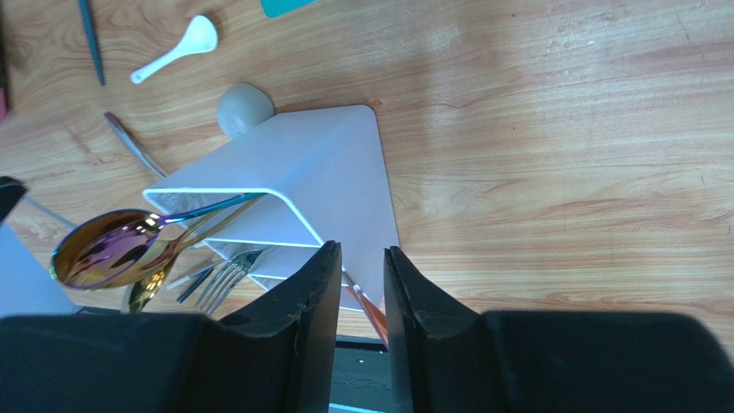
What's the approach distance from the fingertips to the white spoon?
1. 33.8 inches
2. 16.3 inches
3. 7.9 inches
3. 7.9 inches
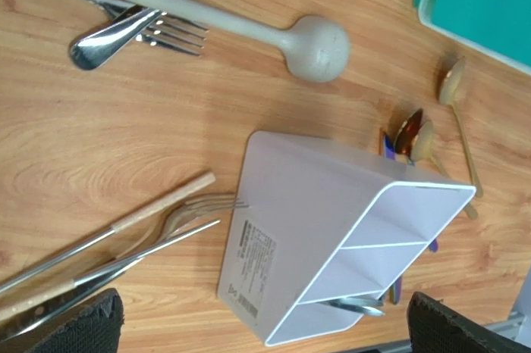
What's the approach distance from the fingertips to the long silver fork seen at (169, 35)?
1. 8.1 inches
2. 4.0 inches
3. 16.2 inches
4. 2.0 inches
1. 8.1 inches
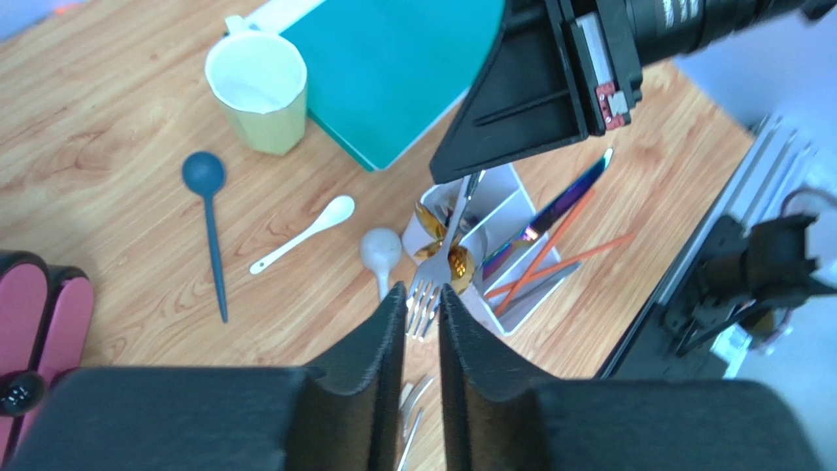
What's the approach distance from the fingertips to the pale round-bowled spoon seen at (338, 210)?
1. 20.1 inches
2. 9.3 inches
2. 9.3 inches
